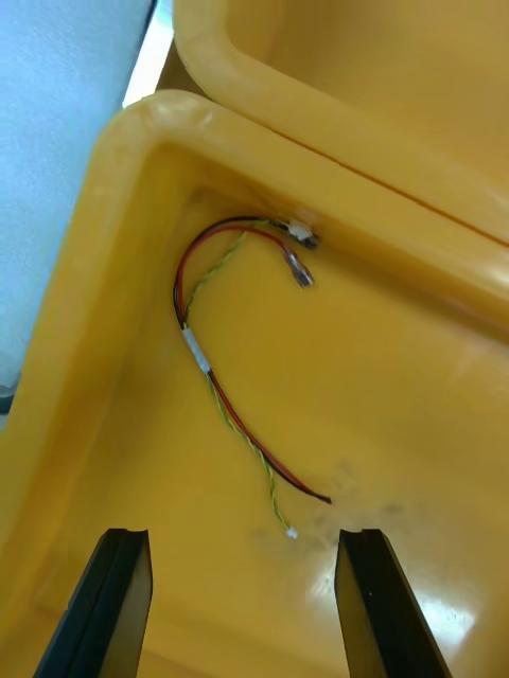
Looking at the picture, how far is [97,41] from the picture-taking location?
0.176m

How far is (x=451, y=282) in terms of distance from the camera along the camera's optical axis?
140 millimetres

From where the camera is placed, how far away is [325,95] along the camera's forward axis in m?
0.122

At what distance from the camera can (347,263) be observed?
0.196m

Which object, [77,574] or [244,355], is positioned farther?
[77,574]

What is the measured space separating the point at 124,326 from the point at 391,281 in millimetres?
128

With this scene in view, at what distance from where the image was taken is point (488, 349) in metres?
0.201

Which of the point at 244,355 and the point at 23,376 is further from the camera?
the point at 244,355

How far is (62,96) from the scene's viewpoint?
0.182 meters

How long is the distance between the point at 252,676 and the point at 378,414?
18.6 centimetres

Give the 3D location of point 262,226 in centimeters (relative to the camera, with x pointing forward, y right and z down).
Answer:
(19.4, 0.8, -5.2)

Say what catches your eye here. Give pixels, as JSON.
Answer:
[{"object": "cable", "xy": [196, 350]}]

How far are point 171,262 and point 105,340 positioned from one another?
50 millimetres

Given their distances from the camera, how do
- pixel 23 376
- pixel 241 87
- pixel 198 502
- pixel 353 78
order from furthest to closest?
pixel 198 502
pixel 353 78
pixel 23 376
pixel 241 87

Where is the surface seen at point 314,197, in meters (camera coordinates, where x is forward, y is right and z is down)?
(0.129, 0.021, -0.044)

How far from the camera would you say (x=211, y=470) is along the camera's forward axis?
0.224 meters

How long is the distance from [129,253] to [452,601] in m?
0.255

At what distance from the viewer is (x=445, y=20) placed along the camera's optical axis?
17.0 cm
